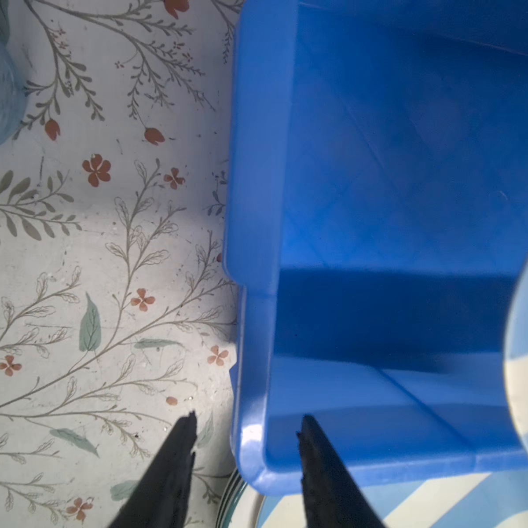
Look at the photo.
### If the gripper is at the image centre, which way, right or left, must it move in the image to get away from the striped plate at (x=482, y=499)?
Left.

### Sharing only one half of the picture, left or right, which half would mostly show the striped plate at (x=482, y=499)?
Right.

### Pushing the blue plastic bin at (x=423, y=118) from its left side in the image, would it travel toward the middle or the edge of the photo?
The edge.

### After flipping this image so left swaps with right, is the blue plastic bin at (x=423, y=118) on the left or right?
Left.

